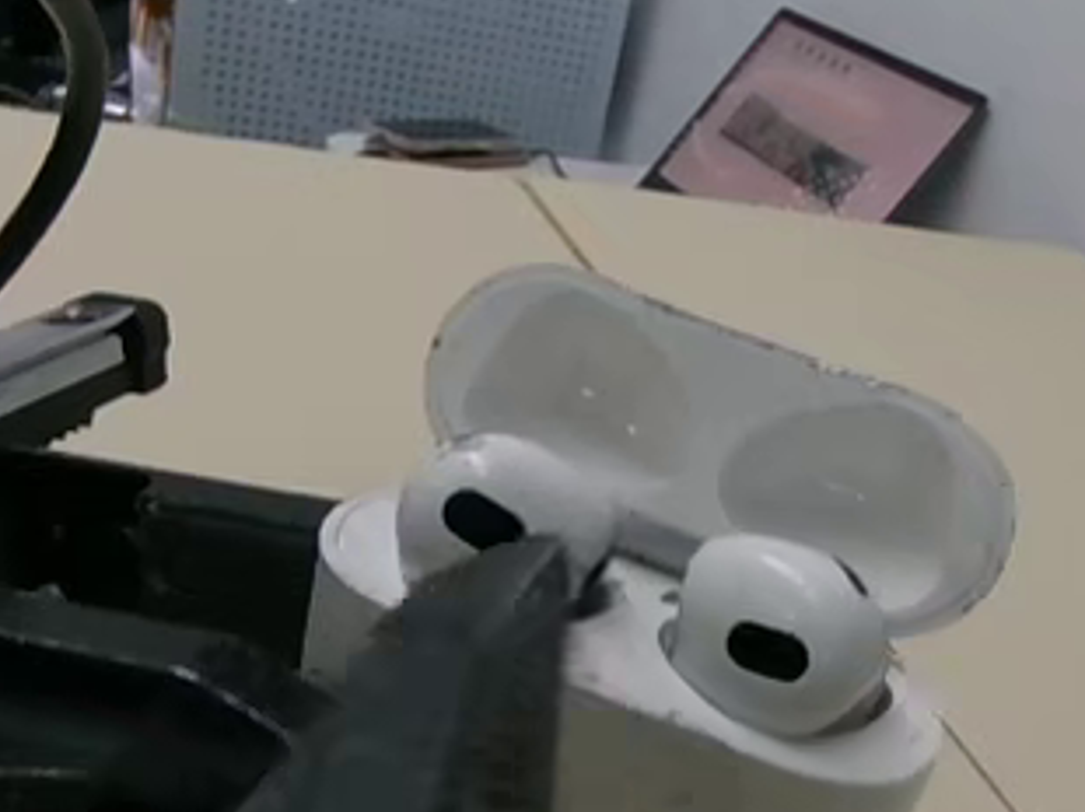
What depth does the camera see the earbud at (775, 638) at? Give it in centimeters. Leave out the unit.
10.5
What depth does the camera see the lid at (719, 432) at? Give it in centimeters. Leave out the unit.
11.4
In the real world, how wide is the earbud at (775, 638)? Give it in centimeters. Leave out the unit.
1.6
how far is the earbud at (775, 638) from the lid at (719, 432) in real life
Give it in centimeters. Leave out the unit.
1.9
